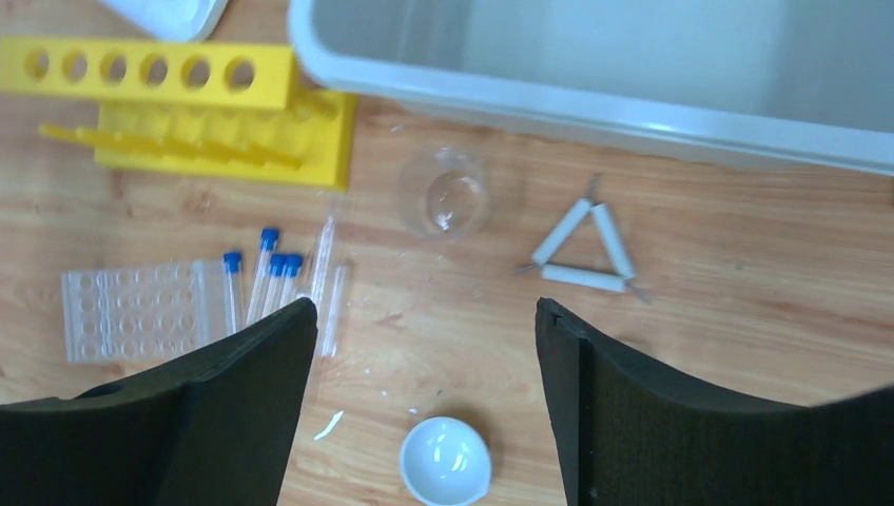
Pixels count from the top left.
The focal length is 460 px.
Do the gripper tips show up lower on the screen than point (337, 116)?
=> yes
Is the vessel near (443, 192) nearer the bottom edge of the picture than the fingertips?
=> no
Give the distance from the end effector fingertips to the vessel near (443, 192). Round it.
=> 20 centimeters
